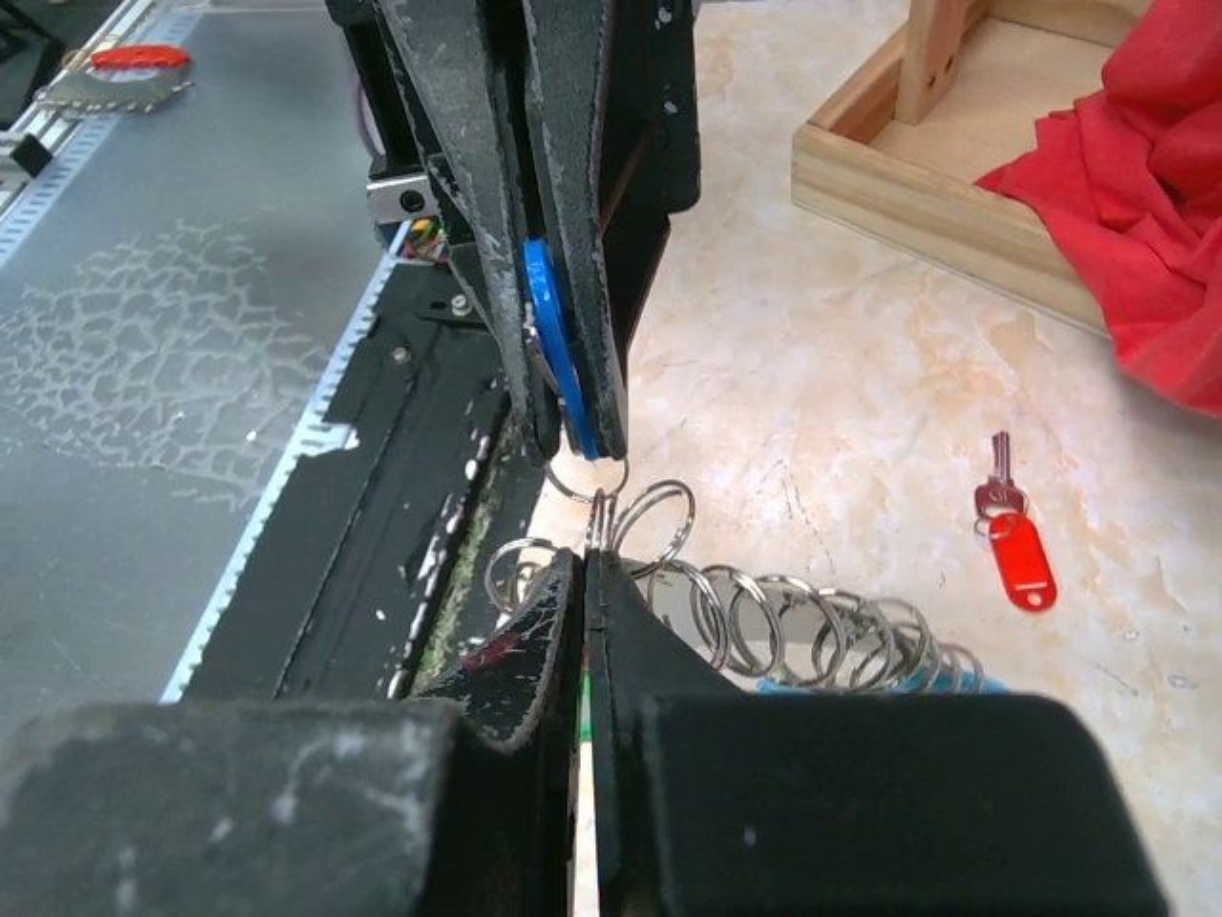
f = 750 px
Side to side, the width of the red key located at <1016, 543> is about 0.024 metres.
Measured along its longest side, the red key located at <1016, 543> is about 0.049 metres.
